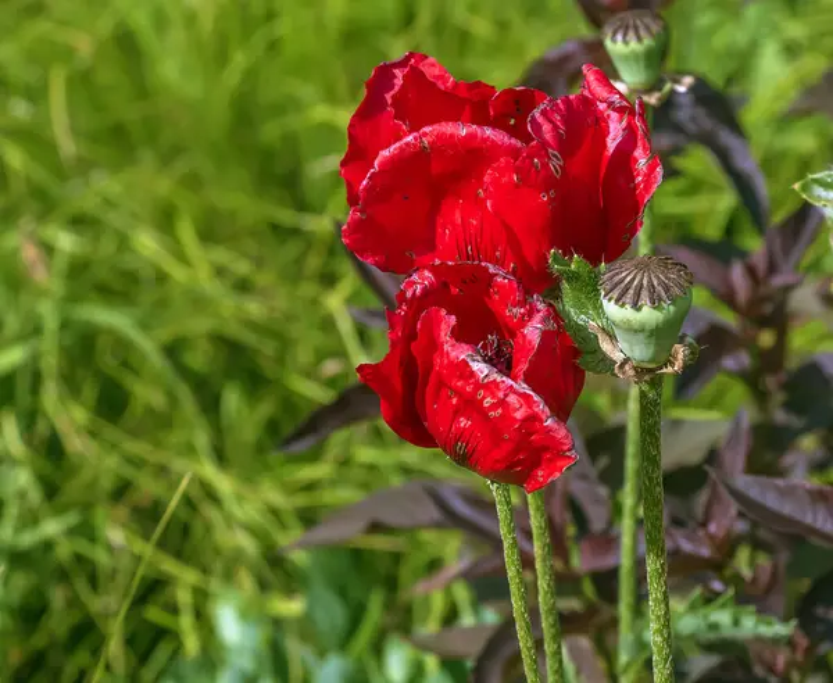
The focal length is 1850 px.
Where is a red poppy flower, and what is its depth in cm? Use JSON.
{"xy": [492, 174], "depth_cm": 51.2}
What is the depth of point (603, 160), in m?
0.53
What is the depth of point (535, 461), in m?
0.50
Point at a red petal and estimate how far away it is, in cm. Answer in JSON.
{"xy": [578, 181], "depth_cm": 52.4}
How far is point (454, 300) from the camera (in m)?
0.51
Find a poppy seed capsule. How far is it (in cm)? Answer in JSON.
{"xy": [647, 306], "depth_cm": 46.9}
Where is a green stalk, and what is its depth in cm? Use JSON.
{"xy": [629, 494], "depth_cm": 66.6}
